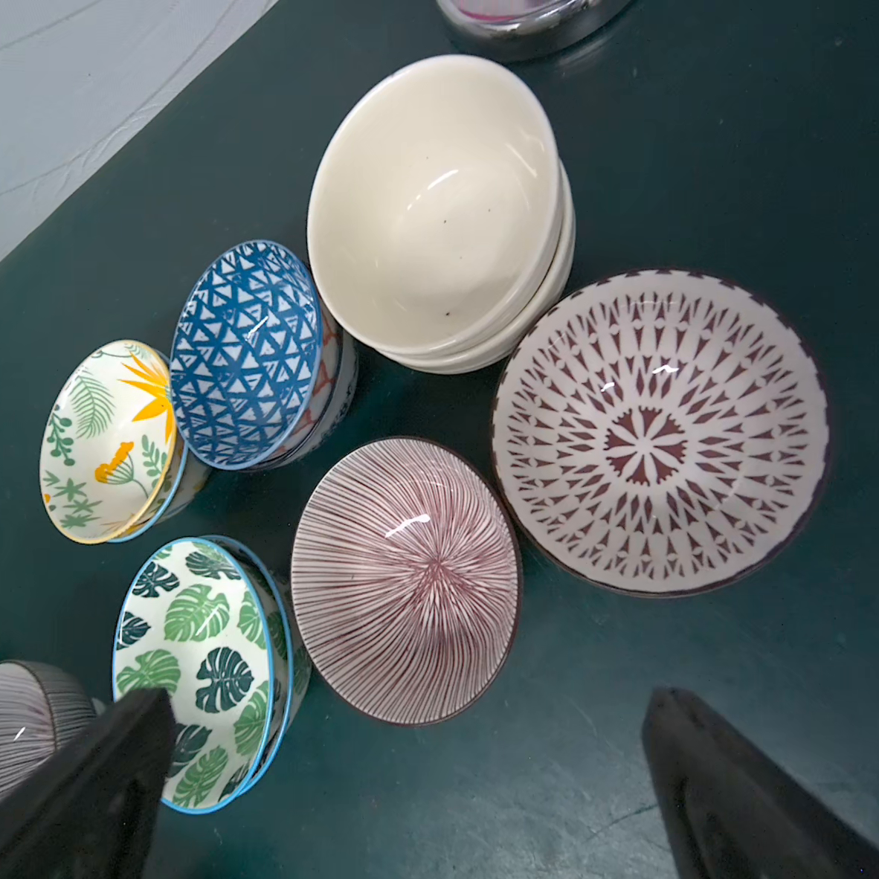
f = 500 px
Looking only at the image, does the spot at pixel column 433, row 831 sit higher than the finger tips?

no

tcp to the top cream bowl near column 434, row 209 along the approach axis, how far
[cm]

21.0

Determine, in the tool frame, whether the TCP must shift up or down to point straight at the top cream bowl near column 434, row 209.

up

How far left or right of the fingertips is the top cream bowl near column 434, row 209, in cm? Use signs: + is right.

2.1

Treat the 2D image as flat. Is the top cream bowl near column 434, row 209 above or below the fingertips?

above

